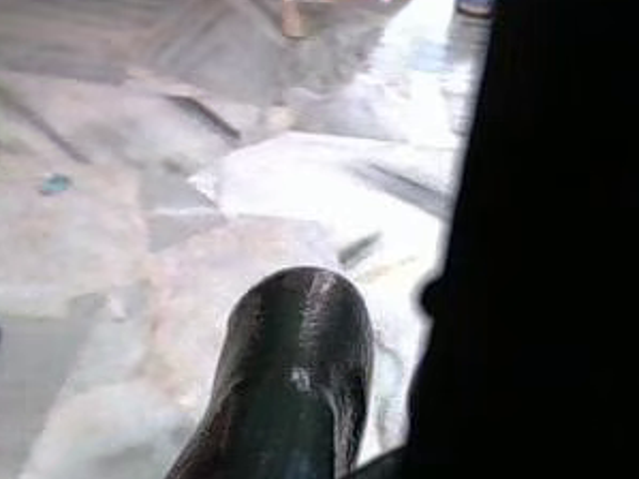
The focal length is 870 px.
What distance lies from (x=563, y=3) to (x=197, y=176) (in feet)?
4.895

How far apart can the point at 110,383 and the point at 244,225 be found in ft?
1.326

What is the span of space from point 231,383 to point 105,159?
149.1cm

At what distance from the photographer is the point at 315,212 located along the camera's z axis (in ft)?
4.874

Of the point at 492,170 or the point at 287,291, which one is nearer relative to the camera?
the point at 492,170

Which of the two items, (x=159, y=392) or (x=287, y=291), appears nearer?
(x=287, y=291)

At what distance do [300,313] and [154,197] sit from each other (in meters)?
1.391

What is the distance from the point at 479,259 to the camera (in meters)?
0.051

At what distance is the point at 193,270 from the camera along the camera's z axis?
1.317 meters

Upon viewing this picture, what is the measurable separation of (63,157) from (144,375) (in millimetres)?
541

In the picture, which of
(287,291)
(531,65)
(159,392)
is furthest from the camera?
(159,392)

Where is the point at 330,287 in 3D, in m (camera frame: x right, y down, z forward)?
(0.001, 0.006, 0.101)

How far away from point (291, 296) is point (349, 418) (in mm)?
18

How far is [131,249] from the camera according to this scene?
52.70 inches

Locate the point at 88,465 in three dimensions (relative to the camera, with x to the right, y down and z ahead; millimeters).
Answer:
(-274, 267, 1006)

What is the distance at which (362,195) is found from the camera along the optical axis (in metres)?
1.548

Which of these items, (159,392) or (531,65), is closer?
(531,65)

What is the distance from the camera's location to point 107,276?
50.44 inches

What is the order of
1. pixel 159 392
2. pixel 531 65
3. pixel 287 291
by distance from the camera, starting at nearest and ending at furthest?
pixel 531 65, pixel 287 291, pixel 159 392

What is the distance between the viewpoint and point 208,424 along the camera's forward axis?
8.3 centimetres

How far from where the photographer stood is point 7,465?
39.02 inches

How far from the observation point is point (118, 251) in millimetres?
1330

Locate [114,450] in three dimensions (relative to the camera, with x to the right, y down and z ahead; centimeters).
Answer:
(-24.9, 25.4, 102.8)
